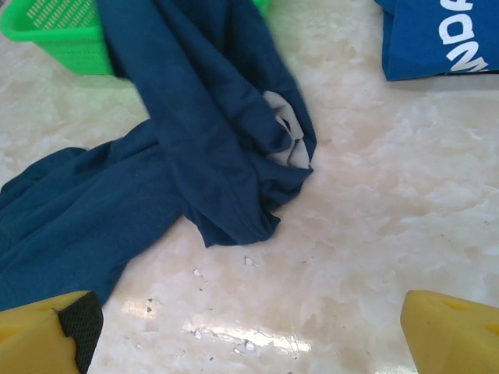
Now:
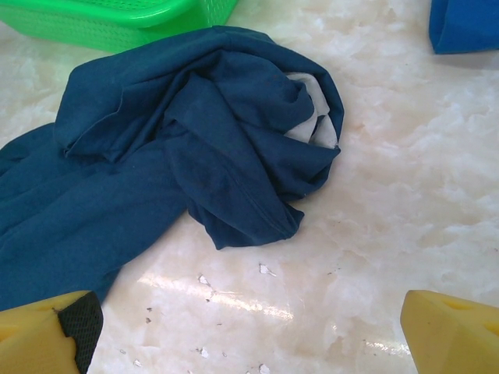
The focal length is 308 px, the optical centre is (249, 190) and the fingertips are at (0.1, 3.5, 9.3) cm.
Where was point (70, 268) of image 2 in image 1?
[81, 265]
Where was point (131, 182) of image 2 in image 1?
[135, 188]
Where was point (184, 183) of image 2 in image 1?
[181, 187]
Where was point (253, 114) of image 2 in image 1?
[242, 139]
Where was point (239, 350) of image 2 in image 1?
[228, 330]
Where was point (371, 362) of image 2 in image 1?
[340, 334]
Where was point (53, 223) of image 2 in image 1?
[67, 227]
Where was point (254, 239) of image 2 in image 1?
[237, 240]
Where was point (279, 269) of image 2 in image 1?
[261, 260]
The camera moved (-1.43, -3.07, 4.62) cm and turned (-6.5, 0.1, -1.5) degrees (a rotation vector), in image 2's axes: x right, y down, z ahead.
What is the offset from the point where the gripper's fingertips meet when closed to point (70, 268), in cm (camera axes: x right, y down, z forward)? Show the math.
Same point in image 1: (81, 265)
Lens distortion: small
Without the rotation = (81, 265) rotated by (6.5, -0.1, 1.5) degrees = (82, 225)
Disparity in y = 225 − 268 = -43 px
Pixels from centre = 225 − 190 = 35 px
Depth = (focal length × move down − pixels from centre × move ahead) / disparity = (308 × (-3.07) − 35 × 4.62) / (-43) = (-945.56 − 161.7) / (-43) = -1107.26 / (-43) = 25.8 cm
Right of the camera ≈ -15.2 cm
Down from the camera ≈ 6.6 cm
Offset = (right, down, depth) − fingertips = (-15.2, 6.6, 25.8) − (0.1, 3.5, 9.3) = (-15.3, 3.1, 16.5) cm
If I closed now, would that point be between the fingertips? no
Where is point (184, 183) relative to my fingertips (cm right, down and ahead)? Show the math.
Same point in image 1: (181, 187)
Lens distortion: small
Without the rotation = (181, 187) rotated by (6.5, -0.1, 1.5) degrees = (180, 150)
Disparity in y = 150 − 183 = -33 px
Pixels from centre = 150 − 190 = -40 px
Depth = (focal length × move down − pixels from centre × move ahead) / disparity = (308 × (-3.07) − (-40) × 4.62) / (-33) = (-945.56 − (-184.8)) / (-33) = -760.76 / (-33) = 23.1 cm
Right of the camera = (x − centre x) × depth / focal length = (184 − 249) × 23.1 / 308 = -4.9 cm
Down from the camera = (y − centre y) × depth / focal length = (183 − 190) × 23.1 / 308 = -0.5 cm
Offset = (right, down, depth) − fingertips = (-4.9, -0.5, 23.1) − (0.1, 3.5, 9.3) = (-5.0, -4.0, 13.8) cm
If I closed now, would that point be between the fingertips? no
